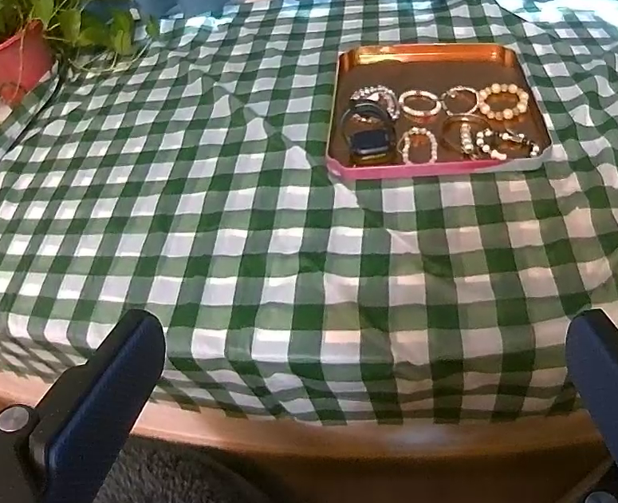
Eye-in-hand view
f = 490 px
**Question:** Has the dark blue watch got more than 90 centimetres of space between it and the camera?
**Answer:** no

**Question:** Tell me the distance from the viewpoint to the spot at (210,245). [cm] No need to be exact. Don't use digits.
**Answer:** fifty centimetres

**Question:** Check if the potted plant is closer to camera than the spot at (263,306).
**Answer:** no

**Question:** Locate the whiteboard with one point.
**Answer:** can't see any whiteboard

**Question:** In this picture, how far from the camera is the checked tablecloth at (281,238)? [cm] No need to be exact. Don't use digits.
**Answer:** forty-nine centimetres

